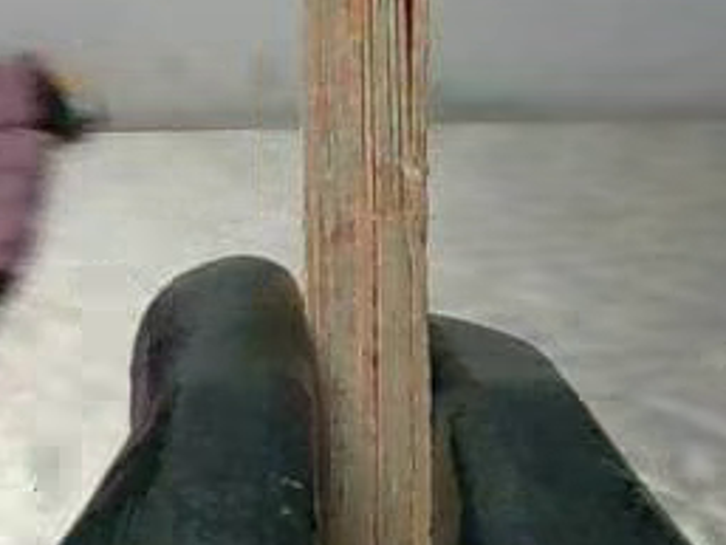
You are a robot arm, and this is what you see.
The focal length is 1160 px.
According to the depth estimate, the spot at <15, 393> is 0.882 m from the camera.
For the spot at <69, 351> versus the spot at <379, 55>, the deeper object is the spot at <69, 351>.
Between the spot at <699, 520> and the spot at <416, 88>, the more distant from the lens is the spot at <699, 520>.
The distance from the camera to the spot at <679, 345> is 0.961 m.
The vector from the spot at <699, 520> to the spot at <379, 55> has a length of 0.725 m.
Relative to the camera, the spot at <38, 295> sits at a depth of 1.035 m.
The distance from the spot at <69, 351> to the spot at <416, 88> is 0.901 m.
